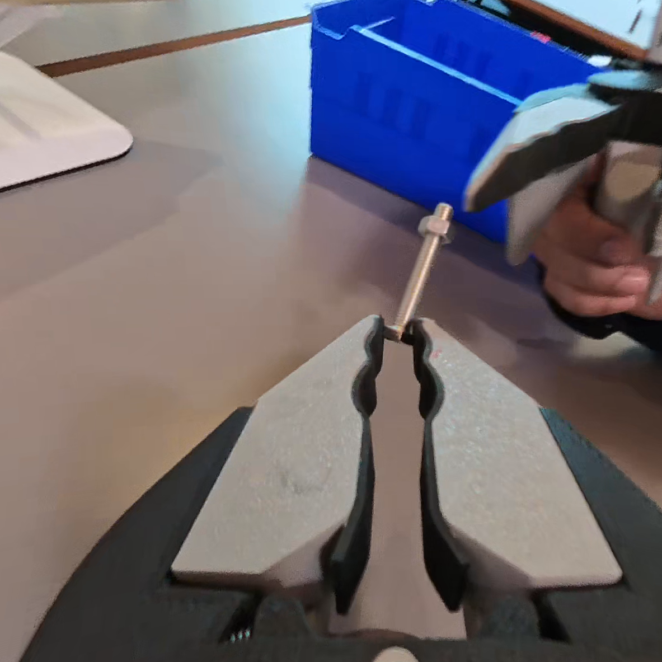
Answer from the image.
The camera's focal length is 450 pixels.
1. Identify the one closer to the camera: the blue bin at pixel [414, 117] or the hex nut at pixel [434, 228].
the hex nut
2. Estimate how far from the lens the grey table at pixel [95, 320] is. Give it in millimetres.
about 246 millimetres
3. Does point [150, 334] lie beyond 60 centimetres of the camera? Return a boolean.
false
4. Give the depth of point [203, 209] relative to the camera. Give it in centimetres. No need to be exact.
about 32 centimetres
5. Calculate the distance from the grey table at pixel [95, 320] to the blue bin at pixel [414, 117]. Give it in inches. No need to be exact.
about 10 inches
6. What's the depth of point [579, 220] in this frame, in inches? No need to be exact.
about 8 inches
